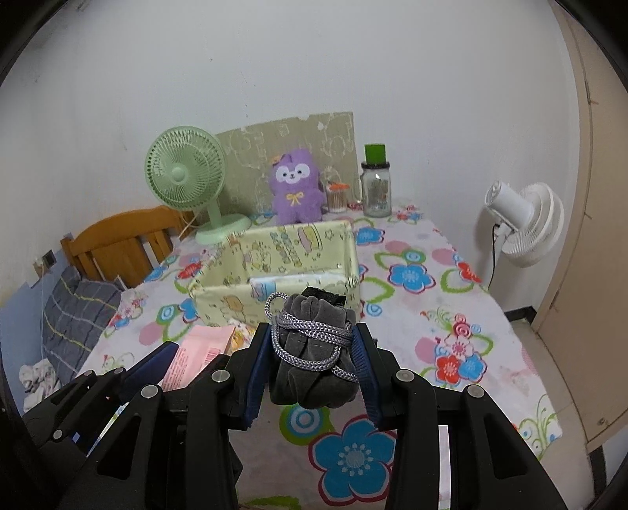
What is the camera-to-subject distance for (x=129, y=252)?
0.811 m

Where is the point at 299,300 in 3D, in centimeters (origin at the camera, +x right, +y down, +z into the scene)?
(-0.6, 1.5, 11.6)

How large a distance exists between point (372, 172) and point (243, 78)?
18.42 inches

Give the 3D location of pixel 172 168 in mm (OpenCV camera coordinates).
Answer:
(-314, -227, 447)

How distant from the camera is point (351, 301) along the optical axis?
24.3 cm

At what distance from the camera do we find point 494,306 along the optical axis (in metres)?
0.282

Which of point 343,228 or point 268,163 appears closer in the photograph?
point 343,228

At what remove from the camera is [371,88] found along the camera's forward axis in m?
0.525

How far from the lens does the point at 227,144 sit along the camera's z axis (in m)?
0.632

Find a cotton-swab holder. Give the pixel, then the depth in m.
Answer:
(337, 198), 0.636 m

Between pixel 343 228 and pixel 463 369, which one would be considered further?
pixel 343 228

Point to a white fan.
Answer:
(522, 223)

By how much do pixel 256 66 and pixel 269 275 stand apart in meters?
0.602

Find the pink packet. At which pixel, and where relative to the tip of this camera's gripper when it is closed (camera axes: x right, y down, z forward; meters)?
(196, 355), offset (-0.075, 0.018, 0.005)

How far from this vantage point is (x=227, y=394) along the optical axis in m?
0.070

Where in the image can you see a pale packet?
(298, 281)

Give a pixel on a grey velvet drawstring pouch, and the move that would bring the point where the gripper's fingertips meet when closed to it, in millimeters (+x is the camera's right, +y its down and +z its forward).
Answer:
(314,369), offset (0, 6, -33)

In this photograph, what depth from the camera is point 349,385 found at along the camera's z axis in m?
0.100

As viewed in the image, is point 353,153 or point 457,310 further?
point 353,153

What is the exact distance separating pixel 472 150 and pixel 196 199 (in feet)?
2.713

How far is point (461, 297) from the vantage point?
1.030 ft

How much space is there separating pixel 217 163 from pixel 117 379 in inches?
19.74

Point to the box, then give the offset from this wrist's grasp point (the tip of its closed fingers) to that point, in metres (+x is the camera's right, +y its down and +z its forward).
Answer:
(227,292), offset (-0.091, -0.011, 0.118)
